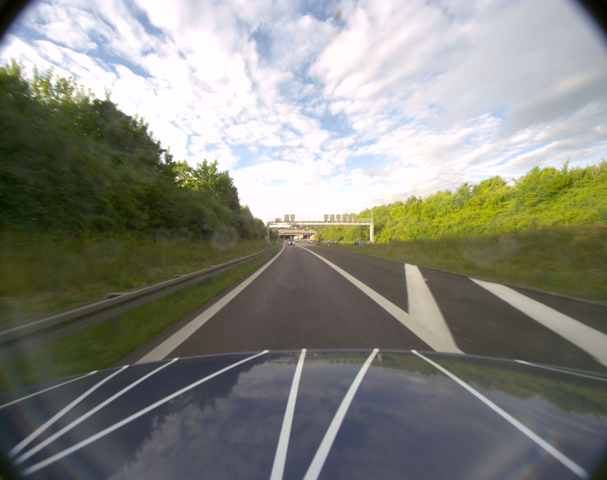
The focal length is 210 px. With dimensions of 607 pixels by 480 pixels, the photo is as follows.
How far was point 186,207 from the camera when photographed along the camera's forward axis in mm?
15194

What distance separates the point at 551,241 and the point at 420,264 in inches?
187

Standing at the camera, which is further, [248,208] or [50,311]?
[248,208]

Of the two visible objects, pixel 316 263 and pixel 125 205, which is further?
pixel 316 263

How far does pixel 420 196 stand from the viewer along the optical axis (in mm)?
64024

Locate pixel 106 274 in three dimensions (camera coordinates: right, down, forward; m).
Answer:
(-6.33, 1.03, 6.80)

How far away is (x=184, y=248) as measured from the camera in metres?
12.9

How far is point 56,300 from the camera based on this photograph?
524cm

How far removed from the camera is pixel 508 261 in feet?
29.9

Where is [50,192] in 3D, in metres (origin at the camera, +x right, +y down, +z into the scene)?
(-8.33, -1.63, 7.00)

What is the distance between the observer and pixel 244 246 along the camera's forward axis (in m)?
26.6

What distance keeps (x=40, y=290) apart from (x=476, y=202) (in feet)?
200

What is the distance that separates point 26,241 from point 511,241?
18477 mm

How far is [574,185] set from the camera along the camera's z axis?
33973 millimetres

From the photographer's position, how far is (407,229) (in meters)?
51.2

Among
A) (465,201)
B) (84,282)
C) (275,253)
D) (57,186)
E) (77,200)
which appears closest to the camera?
(84,282)

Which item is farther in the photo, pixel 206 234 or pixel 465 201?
pixel 465 201

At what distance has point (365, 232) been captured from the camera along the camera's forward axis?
72.3m

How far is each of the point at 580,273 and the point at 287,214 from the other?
188 ft

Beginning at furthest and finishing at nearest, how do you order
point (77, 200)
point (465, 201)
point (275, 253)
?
1. point (465, 201)
2. point (275, 253)
3. point (77, 200)

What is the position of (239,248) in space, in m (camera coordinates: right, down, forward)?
(-7.06, 0.65, 23.22)

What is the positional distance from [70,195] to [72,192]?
0.12m

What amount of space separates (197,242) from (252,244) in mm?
16330
